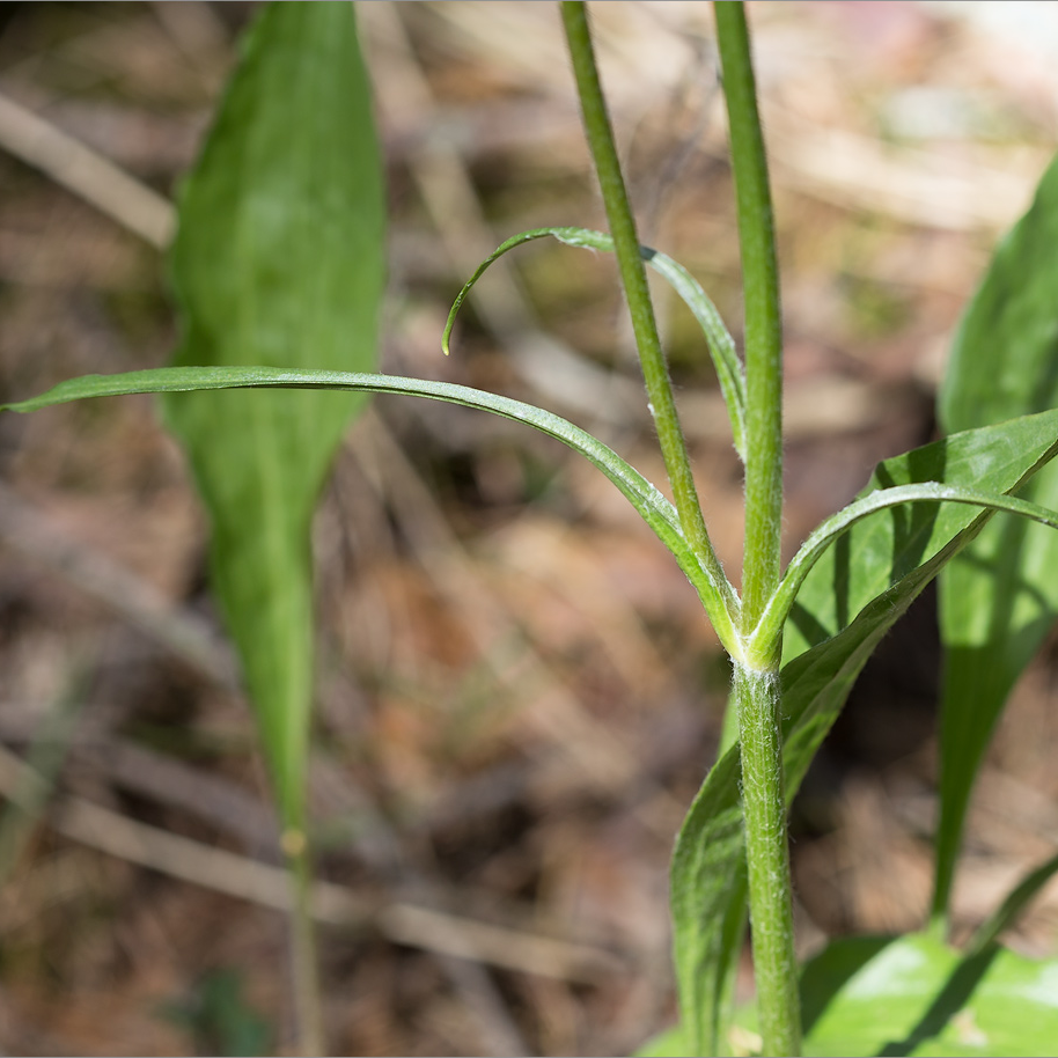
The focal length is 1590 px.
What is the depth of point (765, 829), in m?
0.16
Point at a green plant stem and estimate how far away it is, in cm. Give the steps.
Pixel: (768, 858)
Endpoints: (755, 671), (781, 1053)
Span in the image = √((781 - 755)² + (1053 - 671)²) = 383 px
Actual span ≈ 3.8 cm
Distance = focal length · actual span / span in the image = 1590 · 3.8 / 383 = 15.8 cm
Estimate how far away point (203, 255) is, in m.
0.22
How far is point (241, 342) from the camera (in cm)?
22.4
